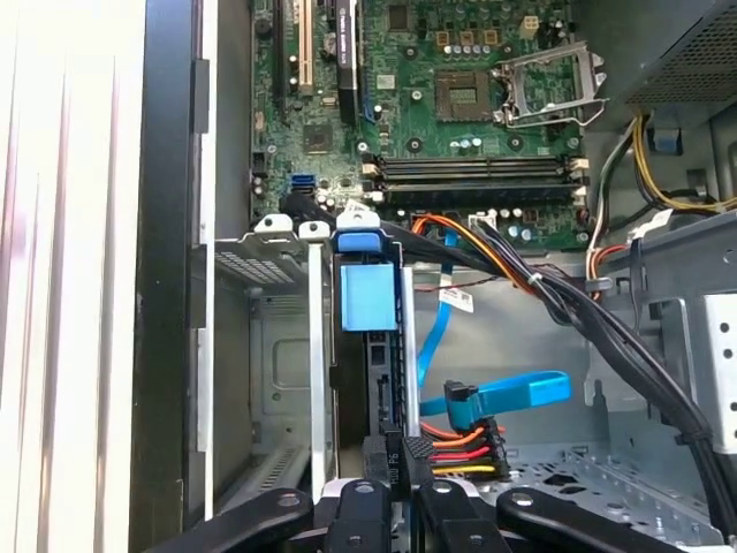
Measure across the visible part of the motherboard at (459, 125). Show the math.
True size ≈ 24.1 cm
Edges: (252, 125), (580, 125)
Size in the image = 580 - 252 = 328 px
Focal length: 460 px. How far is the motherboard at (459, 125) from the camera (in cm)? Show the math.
Distance from the camera = focal length * true size / size in the image = 460 * 24.1 / 328 = 33.8 cm
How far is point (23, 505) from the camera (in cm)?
31.9
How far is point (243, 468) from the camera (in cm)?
27.4
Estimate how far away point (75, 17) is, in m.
0.370
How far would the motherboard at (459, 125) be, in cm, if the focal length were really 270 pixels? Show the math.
Distance from the camera = focal length * true size / size in the image = 270 * 24.1 / 328 = 19.8 cm
